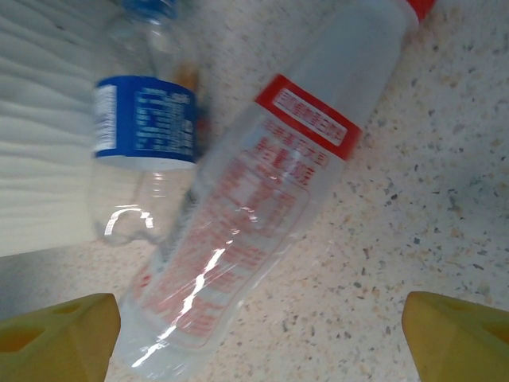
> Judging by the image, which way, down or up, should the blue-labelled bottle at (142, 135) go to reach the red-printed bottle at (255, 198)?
down
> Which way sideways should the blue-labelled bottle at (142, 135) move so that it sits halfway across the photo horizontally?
right
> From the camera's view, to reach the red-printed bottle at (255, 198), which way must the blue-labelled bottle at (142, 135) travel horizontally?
right
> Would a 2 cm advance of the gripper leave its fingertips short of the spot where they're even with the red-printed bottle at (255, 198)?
yes
